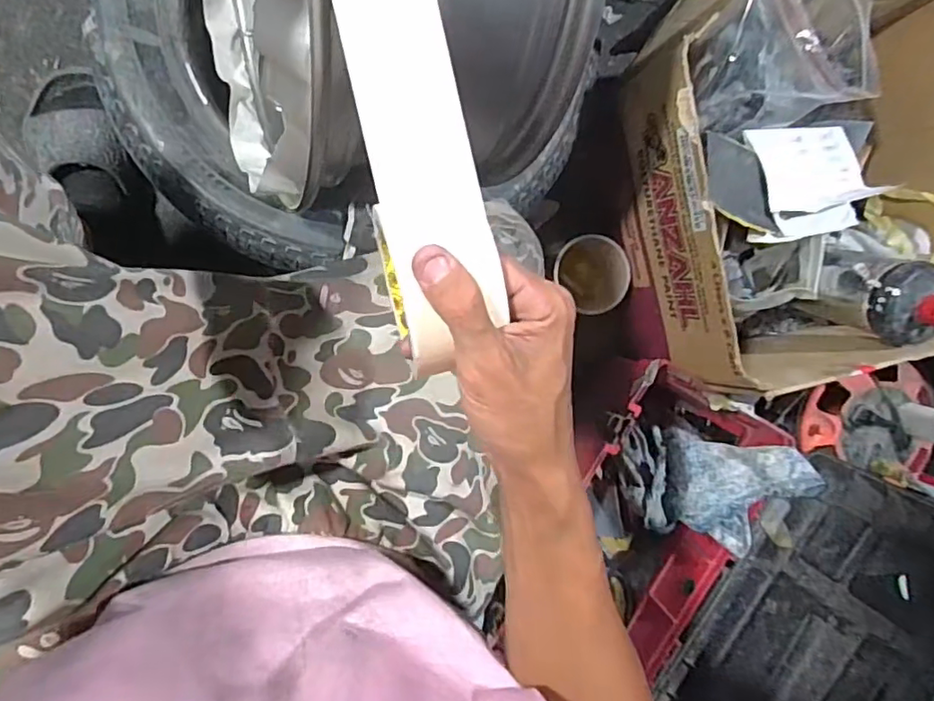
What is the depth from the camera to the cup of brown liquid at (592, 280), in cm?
75.5
